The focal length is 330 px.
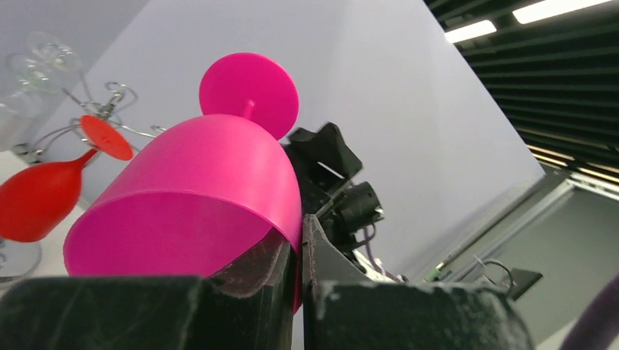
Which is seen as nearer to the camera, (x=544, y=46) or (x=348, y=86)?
(x=348, y=86)

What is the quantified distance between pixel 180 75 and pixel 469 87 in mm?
733

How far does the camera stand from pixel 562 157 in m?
3.38

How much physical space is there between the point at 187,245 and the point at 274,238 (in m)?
0.07

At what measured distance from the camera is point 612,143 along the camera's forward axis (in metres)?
2.62

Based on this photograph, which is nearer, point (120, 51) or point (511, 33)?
point (120, 51)

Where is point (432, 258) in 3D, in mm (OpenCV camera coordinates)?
(368, 249, 980)

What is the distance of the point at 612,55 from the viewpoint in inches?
79.81

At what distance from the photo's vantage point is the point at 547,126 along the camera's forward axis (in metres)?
3.21

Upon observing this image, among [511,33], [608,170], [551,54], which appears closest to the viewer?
[551,54]

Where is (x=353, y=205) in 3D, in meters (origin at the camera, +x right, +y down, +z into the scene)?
(0.056, 0.038, 0.416)

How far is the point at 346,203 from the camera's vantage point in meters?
0.42

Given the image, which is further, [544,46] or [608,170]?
[608,170]

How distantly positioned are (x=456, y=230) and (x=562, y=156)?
3277 millimetres

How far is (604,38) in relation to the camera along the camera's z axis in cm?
197.9

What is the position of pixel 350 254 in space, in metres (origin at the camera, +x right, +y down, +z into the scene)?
(0.057, 0.109, 0.453)

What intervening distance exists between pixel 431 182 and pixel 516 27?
2.27 meters

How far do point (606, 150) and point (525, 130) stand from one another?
94.5 cm

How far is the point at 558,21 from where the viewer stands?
2.16m

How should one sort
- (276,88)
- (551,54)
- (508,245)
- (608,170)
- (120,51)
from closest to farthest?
(276,88) → (120,51) → (508,245) → (551,54) → (608,170)

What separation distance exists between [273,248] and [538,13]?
106.78 inches

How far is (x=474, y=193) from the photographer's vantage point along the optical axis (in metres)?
0.95

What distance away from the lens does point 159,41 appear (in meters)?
0.78
